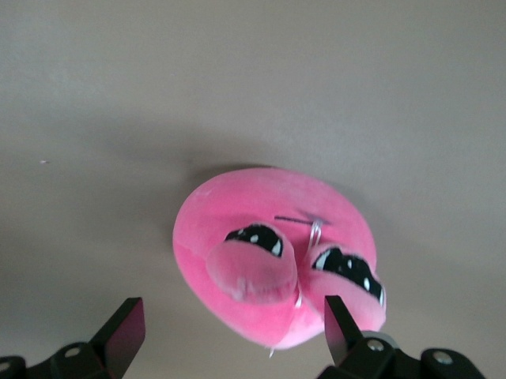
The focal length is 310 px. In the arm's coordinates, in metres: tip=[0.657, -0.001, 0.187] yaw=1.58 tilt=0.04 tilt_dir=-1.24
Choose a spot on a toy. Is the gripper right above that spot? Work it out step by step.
Toy: at (269, 241)
Going straight down, the gripper lands at: (234, 301)
Offset right in the image ≈ 0.019 m
Offset up in the image ≈ 0.027 m
Image right, in the arm's axes = (cos(yaw), sin(yaw)) = (cos(1.58), sin(1.58)) = (-0.009, 1.000)
Image up, in the arm's axes = (-sin(yaw), cos(yaw)) = (-1.000, -0.009)
Move = offset right × image right + offset up × image up = 0.019 × (-0.009, 1.000) + 0.027 × (-1.000, -0.009) = (-0.027, 0.019) m
Goal = tip + move = (0.657, -0.001) + (-0.027, 0.019) = (0.630, 0.018) m
Distance to move = √((-0.027)² + 0.019²) = 0.033 m
Lined up (within 0.02 m)? 0.033 ≥ 0.02, so no
